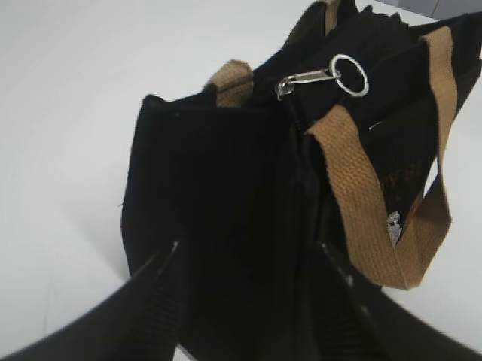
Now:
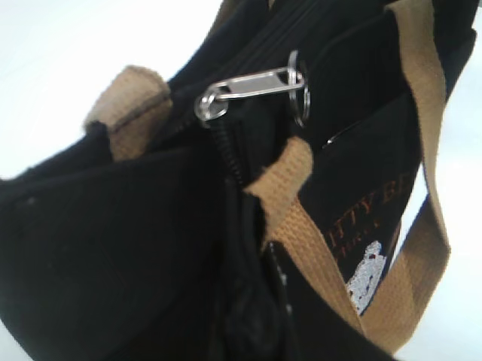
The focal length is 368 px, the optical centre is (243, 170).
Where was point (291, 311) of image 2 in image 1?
on the gripper
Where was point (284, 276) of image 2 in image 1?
on the gripper
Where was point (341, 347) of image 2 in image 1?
on the gripper
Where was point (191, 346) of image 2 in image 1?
on the gripper
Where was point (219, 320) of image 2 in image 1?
on the gripper
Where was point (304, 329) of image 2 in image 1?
on the gripper
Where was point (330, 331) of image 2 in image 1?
on the gripper
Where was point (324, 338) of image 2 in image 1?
on the gripper
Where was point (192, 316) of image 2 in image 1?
on the gripper
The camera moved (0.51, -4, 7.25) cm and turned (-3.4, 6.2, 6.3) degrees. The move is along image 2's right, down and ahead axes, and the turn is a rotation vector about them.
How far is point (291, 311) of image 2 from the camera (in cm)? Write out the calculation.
Match in image 1: it moves with the camera, so can't triangulate
Estimated depth ≈ 7.8 cm
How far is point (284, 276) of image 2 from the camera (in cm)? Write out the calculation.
Match in image 1: it moves with the camera, so can't triangulate
Estimated depth ≈ 9.2 cm
